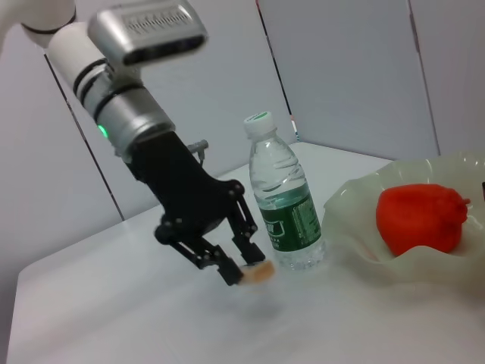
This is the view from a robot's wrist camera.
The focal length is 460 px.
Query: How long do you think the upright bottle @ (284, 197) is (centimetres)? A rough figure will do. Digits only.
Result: 18
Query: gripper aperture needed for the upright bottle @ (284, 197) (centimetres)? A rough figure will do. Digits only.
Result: 6
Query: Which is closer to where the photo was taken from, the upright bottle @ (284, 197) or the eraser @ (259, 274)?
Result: eraser
